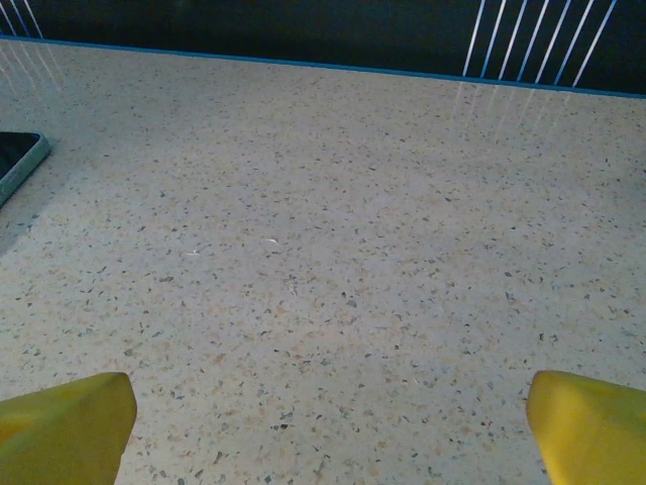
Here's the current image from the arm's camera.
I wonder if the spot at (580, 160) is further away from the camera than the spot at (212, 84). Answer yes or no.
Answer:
No.
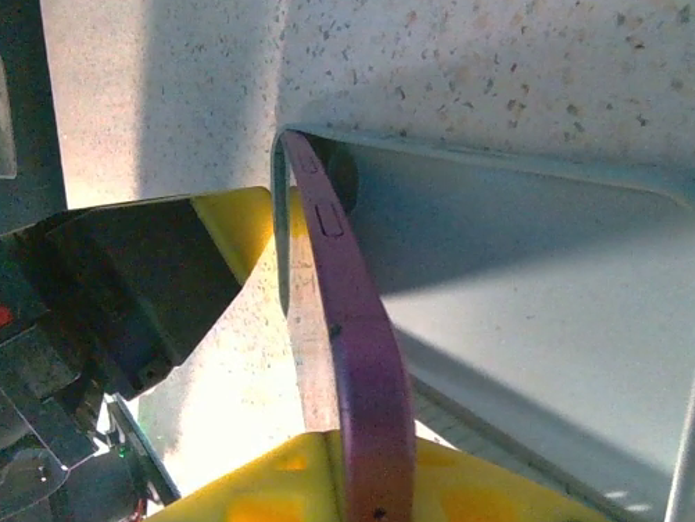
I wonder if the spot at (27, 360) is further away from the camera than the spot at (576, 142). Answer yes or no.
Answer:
Yes.
